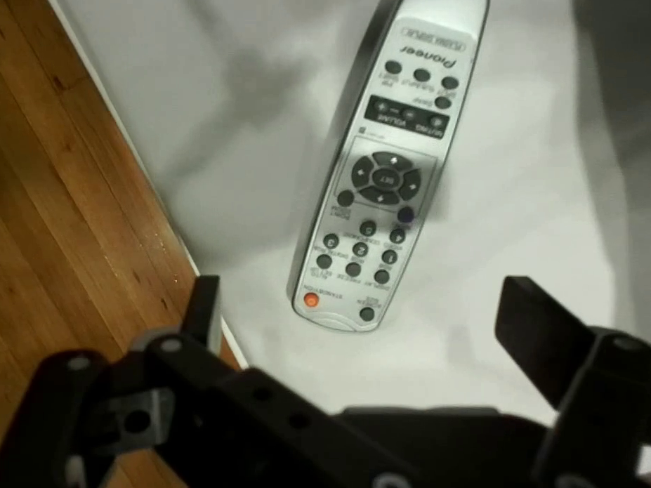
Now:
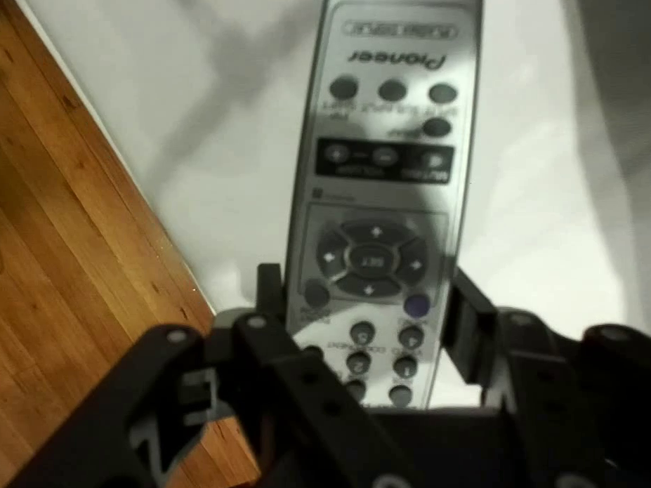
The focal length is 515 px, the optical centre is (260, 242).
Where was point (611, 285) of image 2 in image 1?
[604, 270]
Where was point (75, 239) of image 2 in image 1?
[57, 223]
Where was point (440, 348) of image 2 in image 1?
moved
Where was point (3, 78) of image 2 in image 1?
out of view
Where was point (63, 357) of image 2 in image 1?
[37, 344]
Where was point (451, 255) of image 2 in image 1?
moved
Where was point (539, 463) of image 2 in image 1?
on the gripper
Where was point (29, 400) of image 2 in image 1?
out of view
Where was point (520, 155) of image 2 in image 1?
[522, 139]
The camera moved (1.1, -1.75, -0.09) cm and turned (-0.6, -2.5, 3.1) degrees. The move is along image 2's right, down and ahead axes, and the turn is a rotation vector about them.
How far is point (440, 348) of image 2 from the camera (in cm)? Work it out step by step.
Match in image 1: it moved, so can't triangulate
Depth by eye: about 14.8 cm
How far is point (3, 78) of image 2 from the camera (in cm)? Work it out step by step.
Match in image 1: out of view, so can't triangulate
Depth by eye: about 77.8 cm
